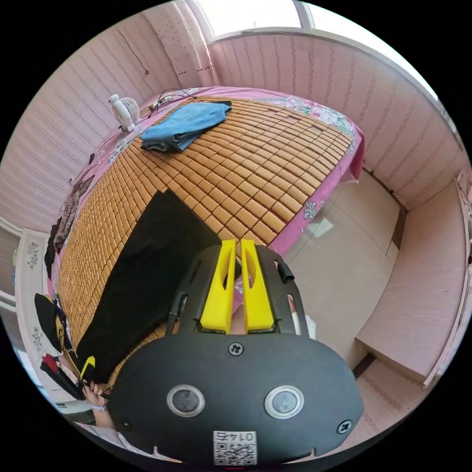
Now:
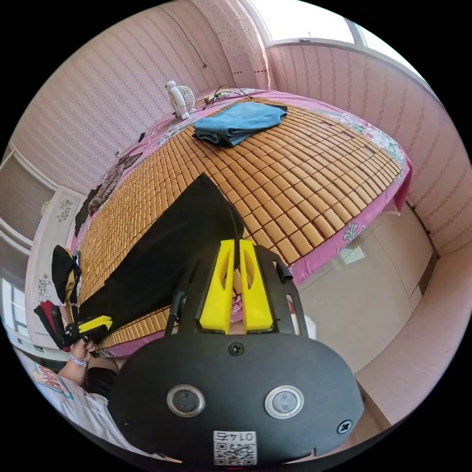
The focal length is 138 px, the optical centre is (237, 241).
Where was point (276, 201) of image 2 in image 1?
[233, 197]
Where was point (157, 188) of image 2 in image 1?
[115, 209]
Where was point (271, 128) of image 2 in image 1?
[217, 125]
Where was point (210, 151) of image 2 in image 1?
[160, 160]
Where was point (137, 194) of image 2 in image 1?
[97, 220]
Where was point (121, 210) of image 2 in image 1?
[85, 240]
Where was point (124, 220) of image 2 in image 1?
[91, 250]
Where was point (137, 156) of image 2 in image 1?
[90, 180]
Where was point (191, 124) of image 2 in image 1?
[138, 135]
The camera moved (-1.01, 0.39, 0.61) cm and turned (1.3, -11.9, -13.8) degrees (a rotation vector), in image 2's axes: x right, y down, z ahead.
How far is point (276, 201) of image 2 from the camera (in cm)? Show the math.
Match in image 1: (233, 197)
Lens distortion: small
Without the rotation = (233, 197) rotated by (-1.3, 11.9, 13.8) degrees = (272, 203)
Parallax in x = 272 - 276 = -4 px, too small to triangulate
Depth by eye: about 24.7 cm
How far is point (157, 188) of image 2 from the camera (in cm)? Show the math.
Match in image 1: (115, 209)
Lens distortion: too large to triangulate
Depth by eye: about 41.4 cm
